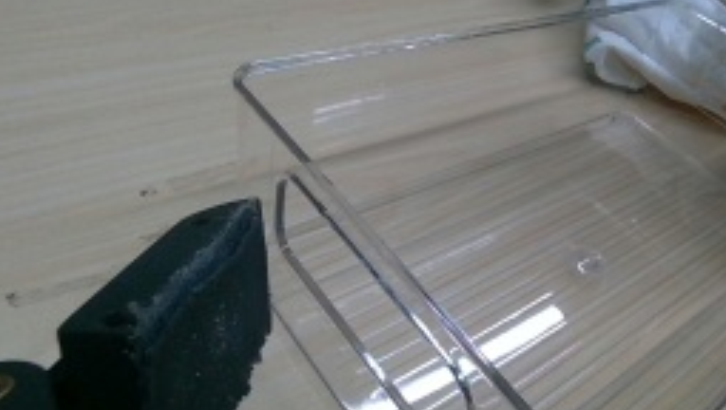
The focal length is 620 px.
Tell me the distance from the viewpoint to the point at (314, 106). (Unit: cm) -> 31.7 centimetres
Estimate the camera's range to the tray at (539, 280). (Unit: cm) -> 24.9 centimetres
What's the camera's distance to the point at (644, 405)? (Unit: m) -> 0.210 metres
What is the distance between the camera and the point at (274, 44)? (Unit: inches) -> 14.1 inches
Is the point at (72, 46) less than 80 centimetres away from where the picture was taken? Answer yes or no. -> Yes
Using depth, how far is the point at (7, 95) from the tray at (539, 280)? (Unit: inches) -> 9.5 inches
